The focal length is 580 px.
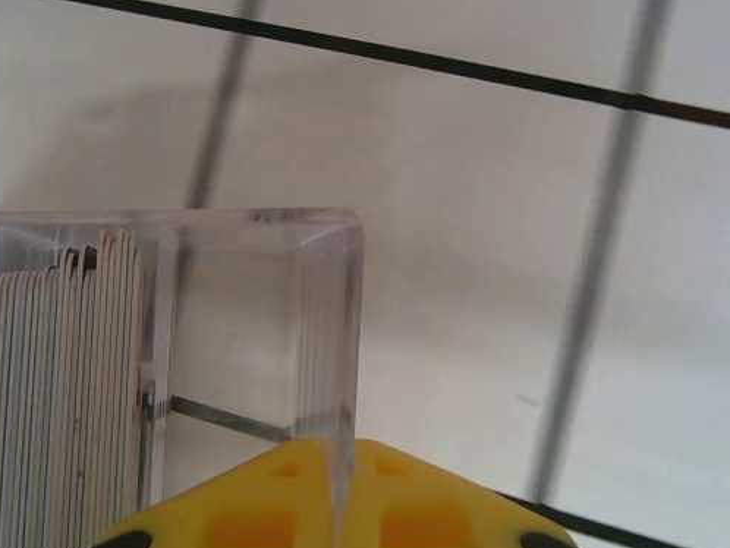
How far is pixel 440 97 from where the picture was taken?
14.5 cm

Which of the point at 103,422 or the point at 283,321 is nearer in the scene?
the point at 103,422

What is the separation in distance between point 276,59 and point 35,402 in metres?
0.100

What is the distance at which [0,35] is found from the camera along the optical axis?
156mm

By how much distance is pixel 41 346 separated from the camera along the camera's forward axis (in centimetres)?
10.1

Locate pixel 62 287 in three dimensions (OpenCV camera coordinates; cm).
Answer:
(-5.5, 0.3, 10.2)

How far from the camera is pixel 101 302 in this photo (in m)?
0.103

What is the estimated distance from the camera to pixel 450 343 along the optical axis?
14.3 centimetres

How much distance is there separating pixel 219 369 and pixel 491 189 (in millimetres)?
82

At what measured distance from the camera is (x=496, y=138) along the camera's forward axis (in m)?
0.144

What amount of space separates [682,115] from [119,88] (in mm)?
143

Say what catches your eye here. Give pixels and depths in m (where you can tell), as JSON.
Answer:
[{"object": "clear box", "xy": [242, 328]}, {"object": "credit cards", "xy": [8, 415], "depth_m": 0.099}]

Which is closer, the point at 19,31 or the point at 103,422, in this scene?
the point at 103,422

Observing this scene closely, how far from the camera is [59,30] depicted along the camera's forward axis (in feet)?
0.507

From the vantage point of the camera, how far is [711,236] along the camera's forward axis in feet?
0.456

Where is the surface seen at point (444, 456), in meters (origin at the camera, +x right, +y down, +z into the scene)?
(0.019, 0.044, 0.142)

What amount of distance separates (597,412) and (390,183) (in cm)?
7.3

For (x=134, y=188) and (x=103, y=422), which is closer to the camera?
(x=103, y=422)
